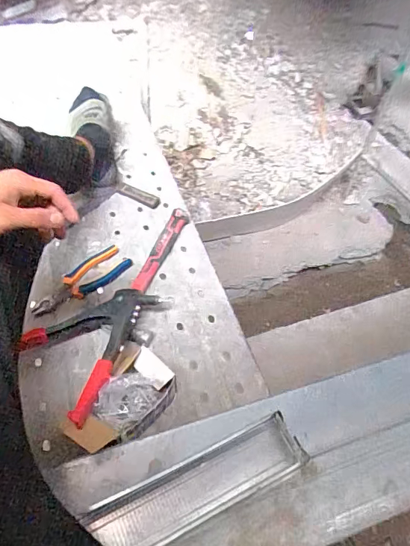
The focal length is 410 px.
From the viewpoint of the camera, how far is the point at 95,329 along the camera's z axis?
0.716 meters

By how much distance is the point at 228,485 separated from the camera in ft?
1.792

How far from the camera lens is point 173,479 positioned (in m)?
0.547

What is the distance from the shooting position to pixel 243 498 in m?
0.539

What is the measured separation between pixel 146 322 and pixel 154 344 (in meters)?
0.050

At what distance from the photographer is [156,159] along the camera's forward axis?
1077 mm

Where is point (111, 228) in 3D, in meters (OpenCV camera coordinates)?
(-0.204, -0.097, 0.910)

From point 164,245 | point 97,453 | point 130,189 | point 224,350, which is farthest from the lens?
point 130,189

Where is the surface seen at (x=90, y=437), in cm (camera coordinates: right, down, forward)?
(-15.2, 21.9, 55.4)

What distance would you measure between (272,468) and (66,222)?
0.413 meters

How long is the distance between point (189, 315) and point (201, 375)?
0.391 ft

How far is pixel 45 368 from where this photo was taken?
0.691m

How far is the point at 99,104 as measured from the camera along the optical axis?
3.120ft

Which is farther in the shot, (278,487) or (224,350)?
(224,350)

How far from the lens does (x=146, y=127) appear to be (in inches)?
46.94

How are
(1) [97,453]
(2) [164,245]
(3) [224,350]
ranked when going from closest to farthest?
1. (1) [97,453]
2. (3) [224,350]
3. (2) [164,245]

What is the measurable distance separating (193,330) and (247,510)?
30.5 centimetres

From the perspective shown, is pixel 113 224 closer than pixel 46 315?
No

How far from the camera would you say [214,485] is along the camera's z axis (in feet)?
1.789

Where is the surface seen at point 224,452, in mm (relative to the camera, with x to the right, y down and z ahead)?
(26, 245, 567)

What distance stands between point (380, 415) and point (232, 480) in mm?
241

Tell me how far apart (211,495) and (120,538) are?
120 millimetres

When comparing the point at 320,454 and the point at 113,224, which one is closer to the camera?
the point at 320,454
